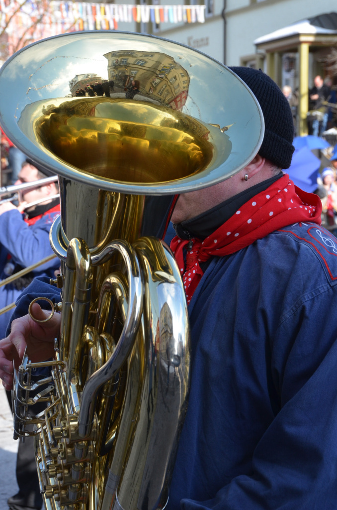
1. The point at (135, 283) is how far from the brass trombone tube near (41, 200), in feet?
5.9
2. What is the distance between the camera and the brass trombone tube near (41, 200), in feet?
11.1
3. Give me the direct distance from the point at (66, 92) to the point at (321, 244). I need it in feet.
2.2
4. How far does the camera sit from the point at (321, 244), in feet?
6.1
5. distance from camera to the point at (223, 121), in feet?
5.9
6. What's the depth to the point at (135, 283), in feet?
5.4
